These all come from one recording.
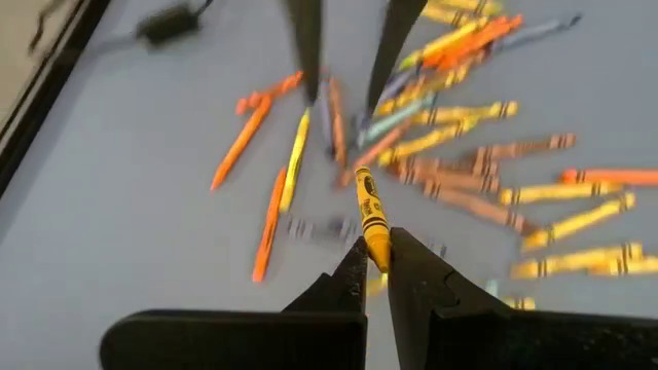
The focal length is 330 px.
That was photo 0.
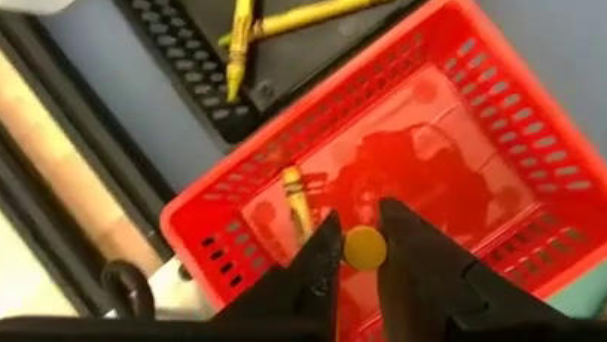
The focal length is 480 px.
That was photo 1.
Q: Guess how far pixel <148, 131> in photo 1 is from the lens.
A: 0.257m
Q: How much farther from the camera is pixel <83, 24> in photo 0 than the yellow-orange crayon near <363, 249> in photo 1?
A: 0.269m
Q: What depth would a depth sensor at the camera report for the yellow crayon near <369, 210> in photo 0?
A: 0.119m
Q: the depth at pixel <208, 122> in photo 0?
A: 0.315m
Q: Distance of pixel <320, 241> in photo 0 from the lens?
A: 0.269m
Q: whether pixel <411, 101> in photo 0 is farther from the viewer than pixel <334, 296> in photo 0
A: Yes
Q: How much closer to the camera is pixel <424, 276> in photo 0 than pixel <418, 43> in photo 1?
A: 0.129m
